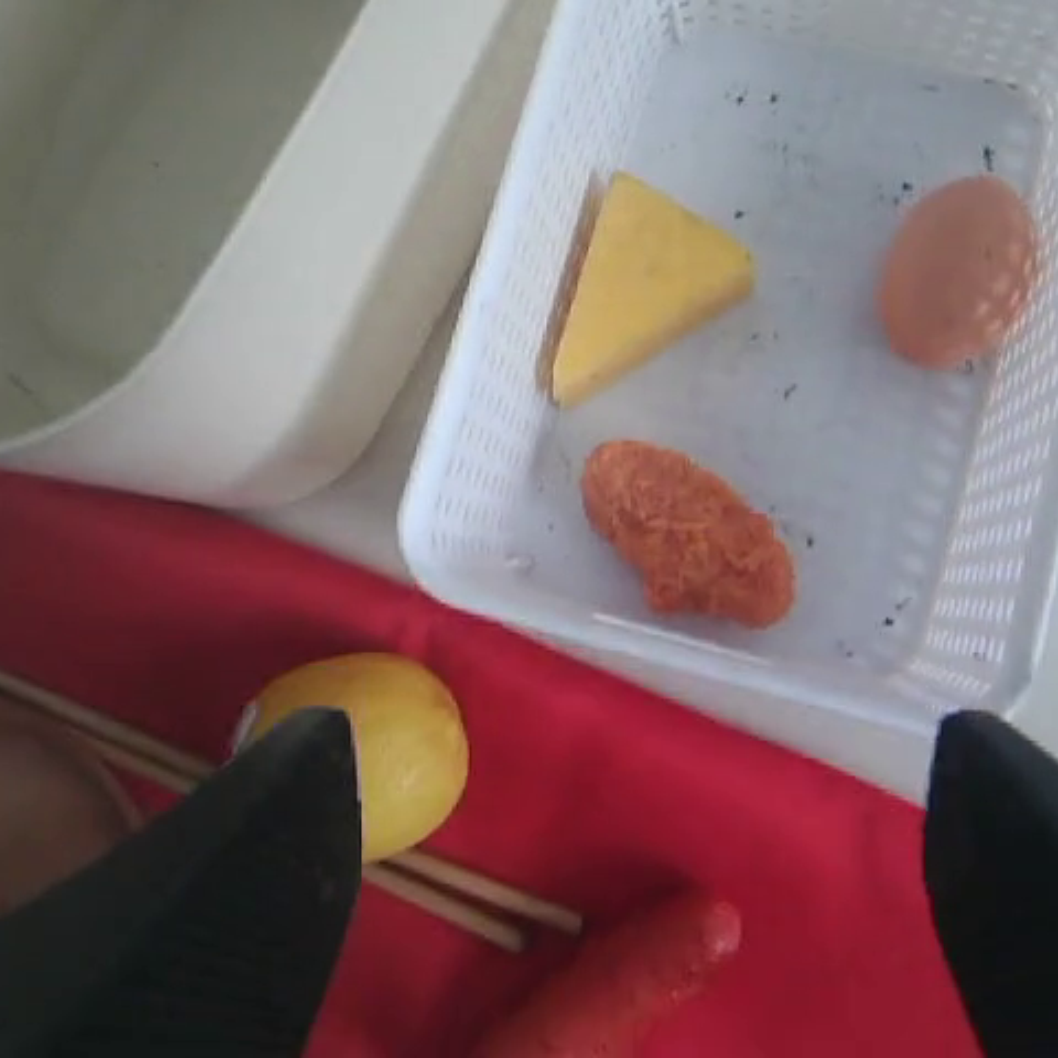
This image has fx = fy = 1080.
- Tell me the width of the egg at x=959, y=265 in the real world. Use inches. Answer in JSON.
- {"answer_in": 1.6}
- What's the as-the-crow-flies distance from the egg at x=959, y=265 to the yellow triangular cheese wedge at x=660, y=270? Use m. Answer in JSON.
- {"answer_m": 0.083}
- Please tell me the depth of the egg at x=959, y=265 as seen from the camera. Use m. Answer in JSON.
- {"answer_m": 0.301}
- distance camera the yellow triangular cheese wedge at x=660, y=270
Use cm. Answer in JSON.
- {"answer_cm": 31.1}
